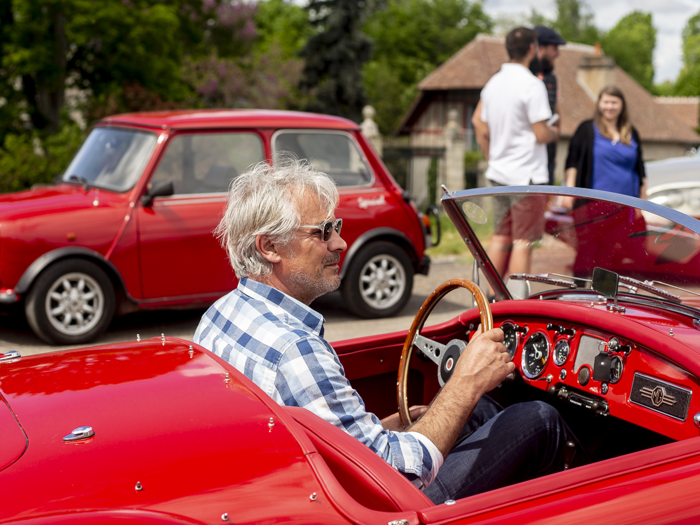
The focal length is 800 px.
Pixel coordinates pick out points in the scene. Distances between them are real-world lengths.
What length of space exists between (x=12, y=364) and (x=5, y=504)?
2.69 ft

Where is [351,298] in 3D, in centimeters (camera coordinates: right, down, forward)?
(1, 34, 748)

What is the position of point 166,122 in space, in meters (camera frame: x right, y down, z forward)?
(-1.63, -1.24, 6.99)

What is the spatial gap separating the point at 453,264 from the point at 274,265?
8849mm

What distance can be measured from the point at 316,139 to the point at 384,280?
1487 millimetres

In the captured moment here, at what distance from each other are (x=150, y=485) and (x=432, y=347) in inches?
65.5

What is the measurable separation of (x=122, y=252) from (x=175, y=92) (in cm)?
2027

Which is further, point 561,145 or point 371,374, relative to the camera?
point 561,145

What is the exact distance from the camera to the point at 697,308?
102 inches

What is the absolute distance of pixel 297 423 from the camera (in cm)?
184

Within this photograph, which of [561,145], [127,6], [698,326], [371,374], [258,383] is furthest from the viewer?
[561,145]

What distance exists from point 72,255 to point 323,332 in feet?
14.8

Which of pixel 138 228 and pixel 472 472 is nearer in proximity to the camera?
pixel 472 472

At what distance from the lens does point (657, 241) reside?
99.6 inches

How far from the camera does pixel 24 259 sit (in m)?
6.20

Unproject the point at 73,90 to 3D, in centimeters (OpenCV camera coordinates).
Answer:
(-991, -619, 2822)

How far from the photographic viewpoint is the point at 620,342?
2668 millimetres

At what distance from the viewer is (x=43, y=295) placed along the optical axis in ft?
20.6

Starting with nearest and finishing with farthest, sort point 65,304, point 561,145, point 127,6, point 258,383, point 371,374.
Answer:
point 258,383 < point 371,374 < point 65,304 < point 127,6 < point 561,145

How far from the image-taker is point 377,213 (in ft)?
24.8

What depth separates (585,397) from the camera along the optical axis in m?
2.79

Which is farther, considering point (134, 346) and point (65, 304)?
point (65, 304)

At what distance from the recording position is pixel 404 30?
2549 inches
